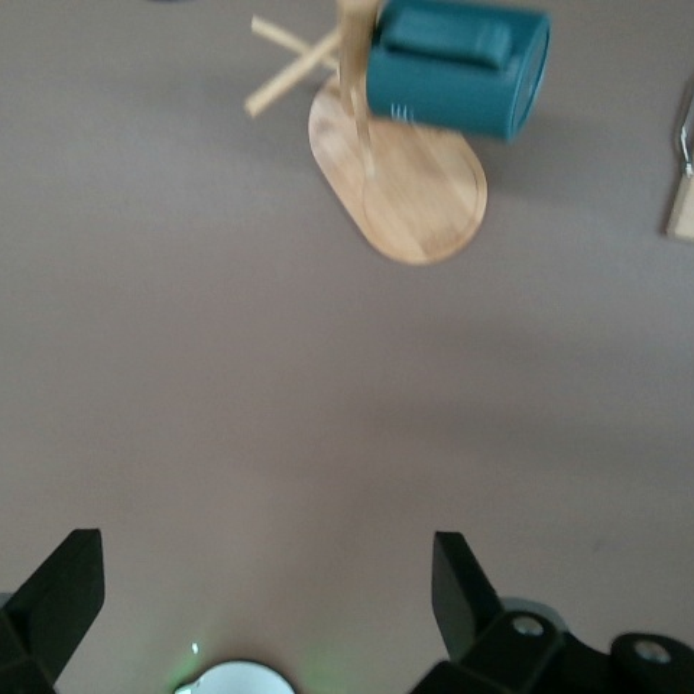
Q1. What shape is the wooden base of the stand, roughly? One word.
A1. Oval

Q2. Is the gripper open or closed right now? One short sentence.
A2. The gripper is open.

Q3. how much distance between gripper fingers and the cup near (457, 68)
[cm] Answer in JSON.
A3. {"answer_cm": 32.5}

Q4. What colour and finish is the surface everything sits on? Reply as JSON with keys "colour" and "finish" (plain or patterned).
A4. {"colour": "grey", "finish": "plain"}

